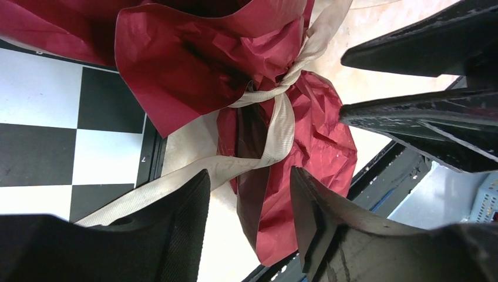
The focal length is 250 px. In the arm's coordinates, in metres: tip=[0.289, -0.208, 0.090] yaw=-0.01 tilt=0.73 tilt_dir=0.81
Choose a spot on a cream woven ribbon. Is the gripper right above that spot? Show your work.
Cream woven ribbon: at (225, 167)
Going straight down, the gripper lands at: (232, 157)
Error right in the image ≈ -0.013 m
Error up in the image ≈ 0.004 m
Image right, in the arm's axes = (cos(yaw), sin(yaw)) = (cos(-0.01), sin(-0.01)) = (1.000, -0.010)
Image up, in the arm's axes = (-sin(yaw), cos(yaw)) = (0.010, 1.000)
Move = error right × image right + error up × image up = -0.013 × (1.000, -0.010) + 0.004 × (0.010, 1.000) = (-0.013, 0.004) m
Target = tip + move = (0.289, -0.208) + (-0.013, 0.004) = (0.276, -0.204) m
Distance to move = √((-0.013)² + 0.004²) = 0.014 m
Lined up (within 0.02 m)? 0.014 < 0.02, so yes
